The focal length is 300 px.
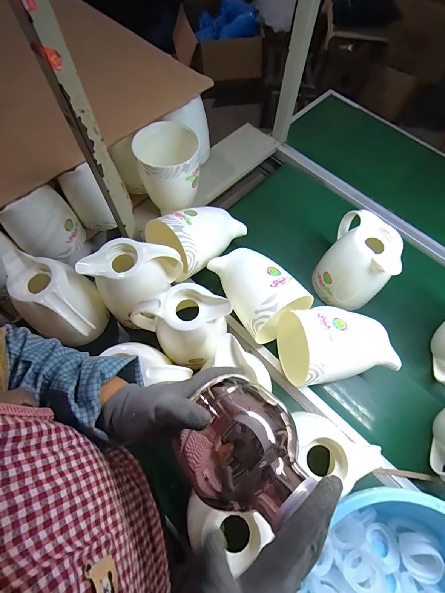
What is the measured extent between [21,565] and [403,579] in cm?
60.5

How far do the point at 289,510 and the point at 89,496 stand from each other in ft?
0.571

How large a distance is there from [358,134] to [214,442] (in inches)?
43.20

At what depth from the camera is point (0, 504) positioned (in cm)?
20.0

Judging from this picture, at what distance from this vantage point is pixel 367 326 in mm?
587

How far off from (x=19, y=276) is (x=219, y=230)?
40.3 cm

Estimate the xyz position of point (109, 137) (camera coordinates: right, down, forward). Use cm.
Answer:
(-32.4, -45.6, 84.4)

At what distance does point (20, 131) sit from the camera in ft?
2.369

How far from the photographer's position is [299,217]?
877 mm

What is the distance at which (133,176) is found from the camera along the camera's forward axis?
74.2 centimetres

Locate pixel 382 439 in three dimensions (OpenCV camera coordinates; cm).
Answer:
(37.1, 33.1, 68.4)

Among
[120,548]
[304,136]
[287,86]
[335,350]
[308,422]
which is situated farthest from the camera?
[304,136]

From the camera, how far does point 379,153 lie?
38.74 inches

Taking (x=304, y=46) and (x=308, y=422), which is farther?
(x=304, y=46)

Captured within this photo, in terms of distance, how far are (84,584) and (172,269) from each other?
1.751ft

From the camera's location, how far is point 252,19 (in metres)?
2.088

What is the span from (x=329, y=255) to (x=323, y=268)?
3.3 cm

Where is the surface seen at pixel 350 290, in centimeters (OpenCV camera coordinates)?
(28.8, -1.4, 66.4)

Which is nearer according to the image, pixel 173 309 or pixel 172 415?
pixel 172 415

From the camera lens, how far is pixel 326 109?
101.4 centimetres

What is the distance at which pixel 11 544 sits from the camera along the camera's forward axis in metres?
0.195

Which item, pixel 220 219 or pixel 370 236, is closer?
pixel 370 236

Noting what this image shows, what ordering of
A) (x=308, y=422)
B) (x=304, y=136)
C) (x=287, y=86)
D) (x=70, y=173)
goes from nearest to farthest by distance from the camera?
1. (x=308, y=422)
2. (x=70, y=173)
3. (x=287, y=86)
4. (x=304, y=136)
